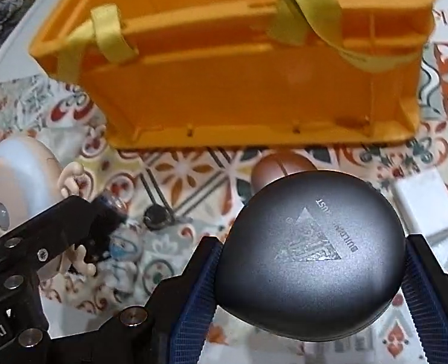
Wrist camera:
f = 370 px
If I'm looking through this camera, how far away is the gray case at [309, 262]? 9.8 cm
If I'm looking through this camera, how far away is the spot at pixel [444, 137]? 26.6 cm
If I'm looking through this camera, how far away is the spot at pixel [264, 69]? 23.4 cm
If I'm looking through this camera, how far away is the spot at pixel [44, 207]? 15.2 cm
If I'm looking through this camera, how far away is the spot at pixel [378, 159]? 27.7 cm
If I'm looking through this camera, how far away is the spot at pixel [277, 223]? 10.4 cm
